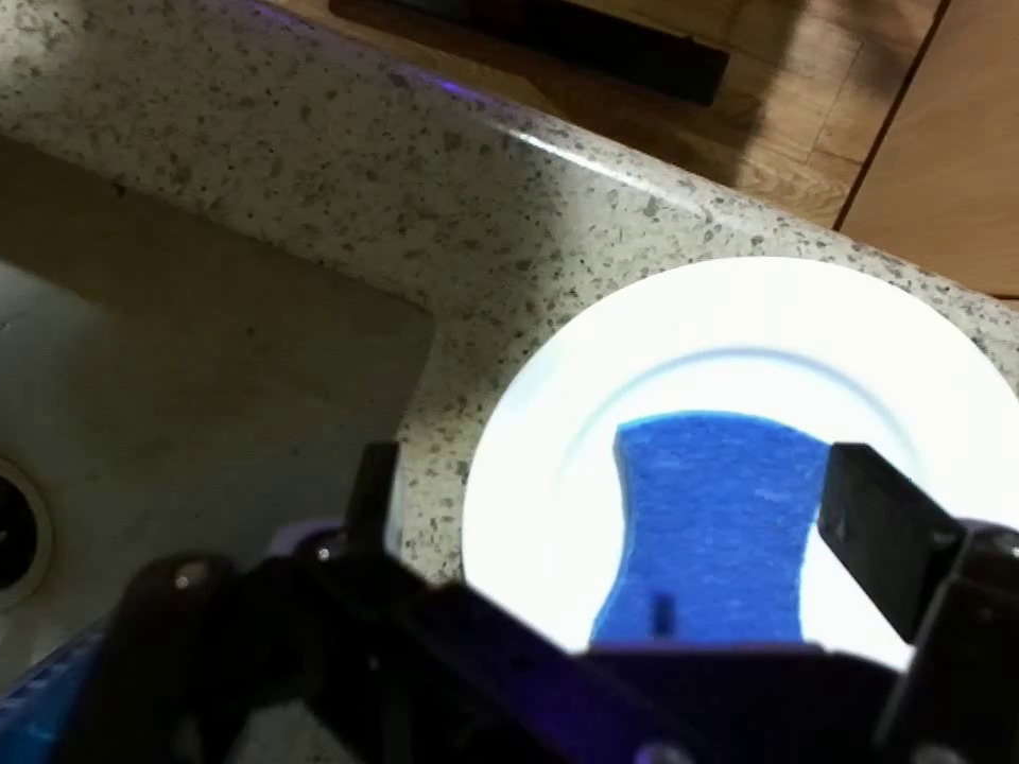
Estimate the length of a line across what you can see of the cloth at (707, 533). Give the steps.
True size ≈ 6.9 cm
Edge pixels: (624, 523), (805, 545)
Size in pixels = √((805 − 624)² + (545 − 523)²) = 182 px
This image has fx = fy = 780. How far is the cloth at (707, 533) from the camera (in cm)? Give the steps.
Depth = focal length × true size ÷ size in pixels = 780 × 6.9 ÷ 182 = 29.6 cm
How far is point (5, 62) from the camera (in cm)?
32.8
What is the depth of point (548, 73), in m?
1.11
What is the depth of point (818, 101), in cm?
109.0
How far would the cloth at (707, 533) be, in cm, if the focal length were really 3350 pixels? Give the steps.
Depth = focal length × true size ÷ size in pixels = 3350 × 6.9 ÷ 182 = 127.0 cm
